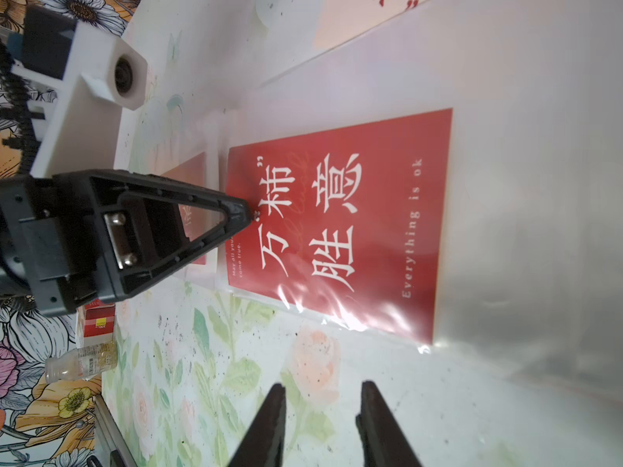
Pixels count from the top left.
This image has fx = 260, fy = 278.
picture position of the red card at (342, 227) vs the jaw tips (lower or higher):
Higher
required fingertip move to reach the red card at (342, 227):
Right 0.011m, up 0.029m, forward 0.076m
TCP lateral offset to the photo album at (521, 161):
Right 0.077m
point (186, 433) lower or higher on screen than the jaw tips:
Lower
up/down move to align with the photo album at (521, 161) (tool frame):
Up 0.069m
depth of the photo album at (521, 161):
0.102m
